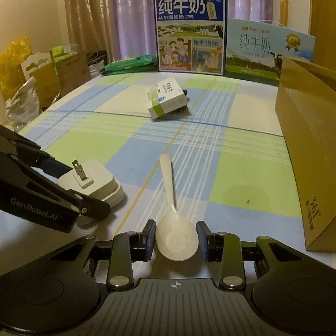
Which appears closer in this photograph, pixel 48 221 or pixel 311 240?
pixel 48 221

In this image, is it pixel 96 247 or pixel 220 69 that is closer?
pixel 96 247

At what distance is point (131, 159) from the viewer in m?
0.265

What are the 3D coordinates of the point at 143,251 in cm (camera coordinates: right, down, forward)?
(-1.3, 4.3, 9.3)

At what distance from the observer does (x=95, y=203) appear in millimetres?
161

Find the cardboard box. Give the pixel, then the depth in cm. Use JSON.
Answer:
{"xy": [331, 154], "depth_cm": 12.4}

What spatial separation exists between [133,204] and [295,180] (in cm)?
20.4

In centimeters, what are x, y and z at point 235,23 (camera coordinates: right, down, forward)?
(18.9, -42.5, 42.0)

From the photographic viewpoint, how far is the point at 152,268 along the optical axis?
0.149m

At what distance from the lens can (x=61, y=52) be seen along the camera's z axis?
3.684 ft

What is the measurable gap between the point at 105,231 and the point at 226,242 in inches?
5.32

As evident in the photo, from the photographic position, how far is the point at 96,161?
0.694ft

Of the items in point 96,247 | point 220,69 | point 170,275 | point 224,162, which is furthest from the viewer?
point 220,69

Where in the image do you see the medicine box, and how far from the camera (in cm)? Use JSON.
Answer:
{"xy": [167, 99], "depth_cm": 33.0}

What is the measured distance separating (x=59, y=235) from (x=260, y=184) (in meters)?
0.239

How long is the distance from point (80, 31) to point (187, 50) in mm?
1639

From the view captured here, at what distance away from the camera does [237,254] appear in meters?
0.071

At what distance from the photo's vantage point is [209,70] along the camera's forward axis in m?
0.553

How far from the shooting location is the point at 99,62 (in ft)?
4.520
